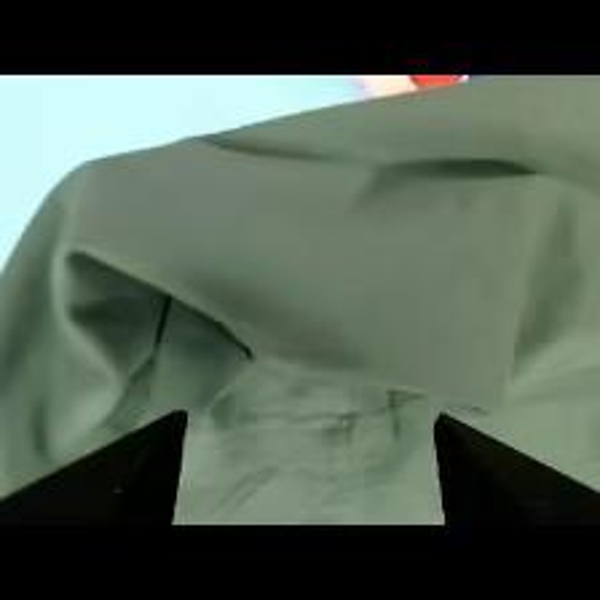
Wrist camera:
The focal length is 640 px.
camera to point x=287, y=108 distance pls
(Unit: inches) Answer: 10.0
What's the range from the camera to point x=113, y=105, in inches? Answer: 9.1
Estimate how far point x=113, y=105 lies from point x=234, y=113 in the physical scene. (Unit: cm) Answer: 4.5
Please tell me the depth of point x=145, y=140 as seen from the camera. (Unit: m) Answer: 0.239
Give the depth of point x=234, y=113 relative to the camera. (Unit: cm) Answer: 24.7
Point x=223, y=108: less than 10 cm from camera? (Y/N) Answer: N
